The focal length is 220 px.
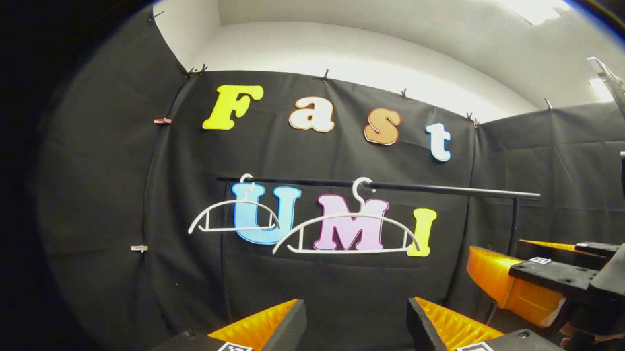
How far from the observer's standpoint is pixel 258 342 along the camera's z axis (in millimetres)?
77

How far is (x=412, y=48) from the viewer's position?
5.253ft

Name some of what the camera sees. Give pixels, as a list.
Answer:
- black rail [438,189]

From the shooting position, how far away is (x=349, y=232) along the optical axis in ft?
3.204

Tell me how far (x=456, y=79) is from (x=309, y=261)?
214.3 centimetres

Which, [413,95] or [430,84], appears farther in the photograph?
[430,84]

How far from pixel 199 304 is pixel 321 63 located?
5.689ft

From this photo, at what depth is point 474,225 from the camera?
97.6 cm

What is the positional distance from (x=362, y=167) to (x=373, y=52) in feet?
4.176

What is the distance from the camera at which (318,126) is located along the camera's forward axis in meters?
1.090

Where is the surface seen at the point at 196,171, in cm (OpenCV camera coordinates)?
(-59.0, -4.0, 97.9)

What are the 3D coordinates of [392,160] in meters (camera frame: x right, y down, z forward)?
(0.423, -0.099, 1.090)

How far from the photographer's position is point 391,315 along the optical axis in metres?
0.906

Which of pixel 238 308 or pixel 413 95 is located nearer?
pixel 238 308

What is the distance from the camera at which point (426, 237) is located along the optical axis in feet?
3.291

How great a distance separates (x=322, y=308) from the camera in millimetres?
887

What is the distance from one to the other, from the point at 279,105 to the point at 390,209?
84.8cm
